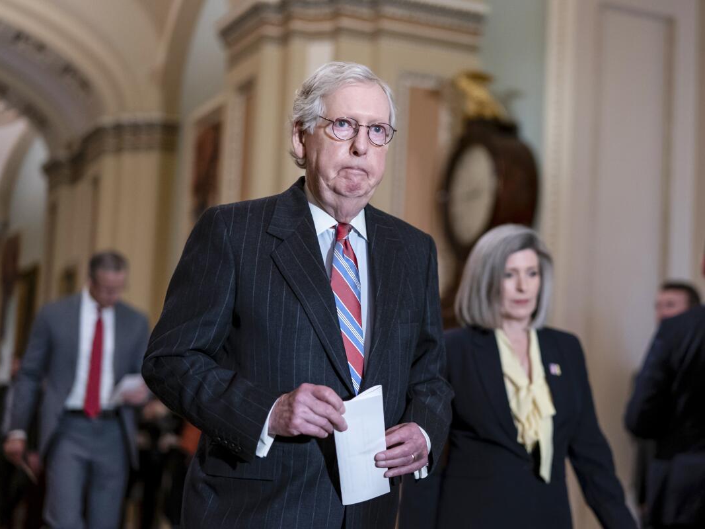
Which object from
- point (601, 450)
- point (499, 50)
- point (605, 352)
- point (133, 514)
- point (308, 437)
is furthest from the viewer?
point (133, 514)

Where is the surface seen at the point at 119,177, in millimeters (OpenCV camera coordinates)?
(-2809, -1049, 13024)

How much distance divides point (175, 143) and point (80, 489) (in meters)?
7.80

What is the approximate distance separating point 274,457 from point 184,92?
11.0m

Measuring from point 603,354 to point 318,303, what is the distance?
452 cm

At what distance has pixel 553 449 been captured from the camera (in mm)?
3592

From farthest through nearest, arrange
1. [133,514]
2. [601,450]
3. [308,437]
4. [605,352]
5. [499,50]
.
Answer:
[133,514], [499,50], [605,352], [601,450], [308,437]

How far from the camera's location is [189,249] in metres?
2.38

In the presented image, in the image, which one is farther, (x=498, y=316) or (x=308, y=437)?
(x=498, y=316)

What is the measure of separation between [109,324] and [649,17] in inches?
152

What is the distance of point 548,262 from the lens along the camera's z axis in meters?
3.84

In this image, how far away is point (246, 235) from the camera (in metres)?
2.37

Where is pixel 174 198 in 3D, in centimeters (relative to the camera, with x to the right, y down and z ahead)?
(-212, -79, 1288)

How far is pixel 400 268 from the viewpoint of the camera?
250 cm

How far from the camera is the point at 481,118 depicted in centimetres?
741

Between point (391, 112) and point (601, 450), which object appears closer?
point (391, 112)

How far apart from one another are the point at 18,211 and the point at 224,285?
20281 millimetres

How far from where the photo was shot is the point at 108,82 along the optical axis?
43.0 ft

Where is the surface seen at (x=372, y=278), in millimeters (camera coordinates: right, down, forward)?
(47, 32, 2453)

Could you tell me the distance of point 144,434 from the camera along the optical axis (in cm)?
974

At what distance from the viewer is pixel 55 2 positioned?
12.9m

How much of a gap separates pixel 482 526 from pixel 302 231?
152 centimetres

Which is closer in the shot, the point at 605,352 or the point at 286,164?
the point at 605,352
